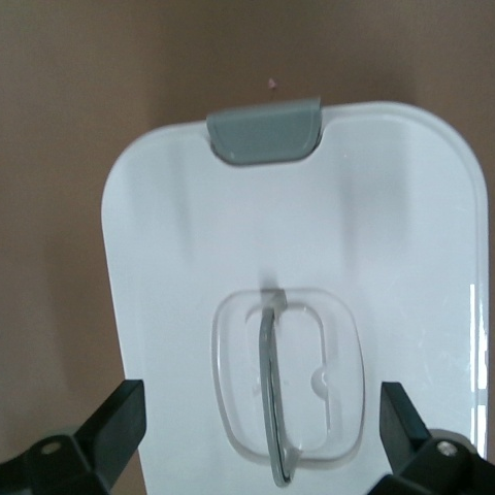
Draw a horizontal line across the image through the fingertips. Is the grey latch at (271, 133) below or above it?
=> above
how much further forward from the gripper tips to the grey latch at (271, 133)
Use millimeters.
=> ~64 mm
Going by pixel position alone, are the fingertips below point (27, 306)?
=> yes
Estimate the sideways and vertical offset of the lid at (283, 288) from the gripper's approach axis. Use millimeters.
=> right by 7 mm and up by 33 mm
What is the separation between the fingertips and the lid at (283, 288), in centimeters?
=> ~8.8 cm
